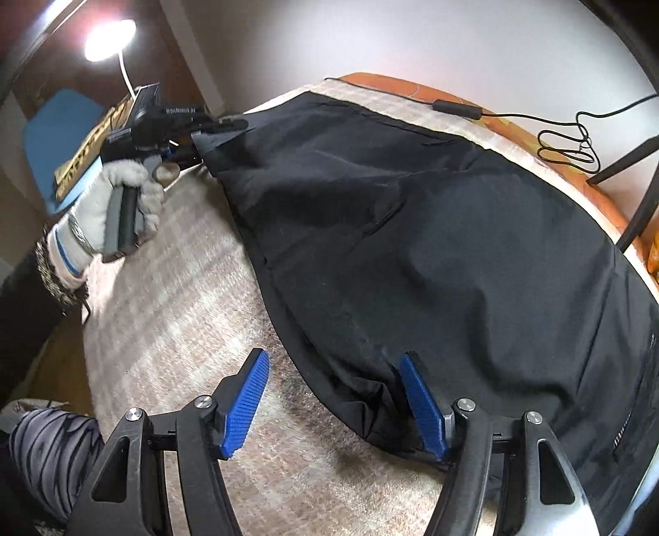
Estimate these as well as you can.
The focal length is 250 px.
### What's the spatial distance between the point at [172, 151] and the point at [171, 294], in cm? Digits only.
14.2

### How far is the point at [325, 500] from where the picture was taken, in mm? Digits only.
119

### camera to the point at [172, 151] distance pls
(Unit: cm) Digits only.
19.4

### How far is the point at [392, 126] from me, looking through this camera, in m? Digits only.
0.247

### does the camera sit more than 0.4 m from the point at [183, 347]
no

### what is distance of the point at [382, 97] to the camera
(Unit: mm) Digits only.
316

